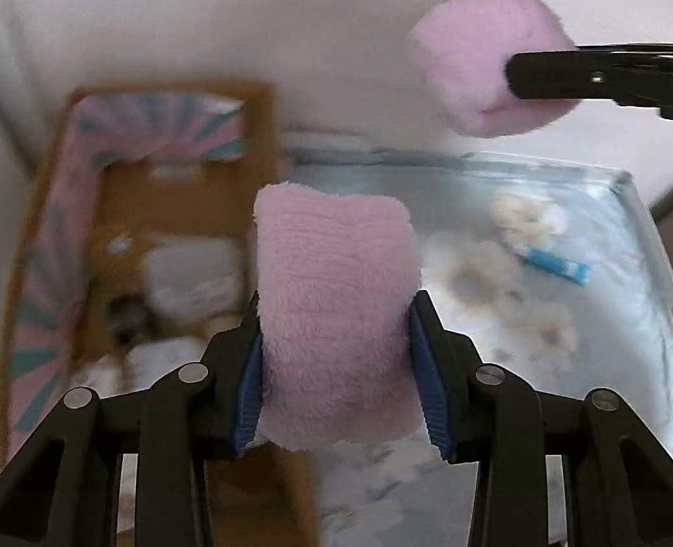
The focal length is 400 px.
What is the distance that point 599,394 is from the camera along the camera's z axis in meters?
0.07

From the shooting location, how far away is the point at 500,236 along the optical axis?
42.5cm

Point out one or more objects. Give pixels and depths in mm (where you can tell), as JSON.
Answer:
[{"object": "fluffy pink slipper", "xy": [336, 308], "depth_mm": 111}, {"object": "small blue-and-white tube", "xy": [555, 263], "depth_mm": 407}, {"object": "cardboard box", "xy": [252, 167]}]

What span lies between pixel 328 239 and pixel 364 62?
0.23 meters

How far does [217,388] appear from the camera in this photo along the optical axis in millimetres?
80

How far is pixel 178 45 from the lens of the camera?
25.0cm

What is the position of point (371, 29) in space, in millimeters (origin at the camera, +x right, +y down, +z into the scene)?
(27, -183, 259)

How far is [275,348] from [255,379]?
0.01 m

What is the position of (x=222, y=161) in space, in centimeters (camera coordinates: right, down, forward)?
(-10.9, -10.5, 35.6)

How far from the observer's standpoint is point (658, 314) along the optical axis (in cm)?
41.9

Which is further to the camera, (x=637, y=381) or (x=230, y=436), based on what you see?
(x=637, y=381)

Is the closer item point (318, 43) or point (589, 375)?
point (318, 43)

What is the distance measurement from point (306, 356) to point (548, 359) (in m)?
0.35

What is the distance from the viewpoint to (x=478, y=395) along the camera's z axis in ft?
0.25

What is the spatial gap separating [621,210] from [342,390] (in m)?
0.58

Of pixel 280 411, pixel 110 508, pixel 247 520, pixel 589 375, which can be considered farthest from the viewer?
pixel 589 375

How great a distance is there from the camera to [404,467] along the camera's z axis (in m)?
0.32

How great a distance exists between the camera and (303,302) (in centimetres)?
10.8
